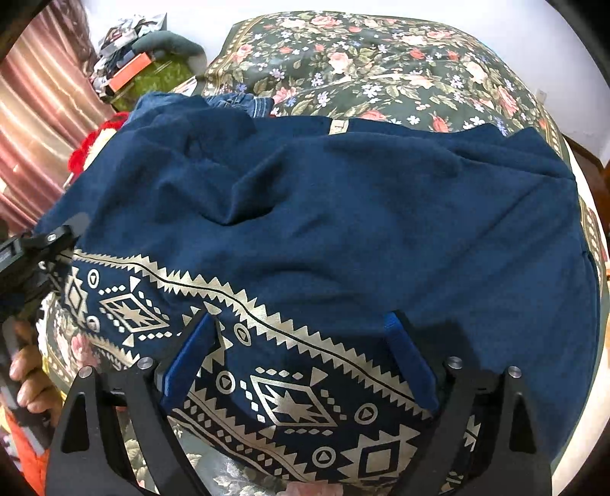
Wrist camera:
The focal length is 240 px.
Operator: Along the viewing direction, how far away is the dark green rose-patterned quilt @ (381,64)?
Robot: Around 27.7 cm.
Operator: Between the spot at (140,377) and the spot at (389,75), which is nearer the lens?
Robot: The spot at (140,377).
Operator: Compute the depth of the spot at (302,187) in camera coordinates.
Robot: Around 12.9 cm.
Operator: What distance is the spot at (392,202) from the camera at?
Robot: Around 11.9 cm.
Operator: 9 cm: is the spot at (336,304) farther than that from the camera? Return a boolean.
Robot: True
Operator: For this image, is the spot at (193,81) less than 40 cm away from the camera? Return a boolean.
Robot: False
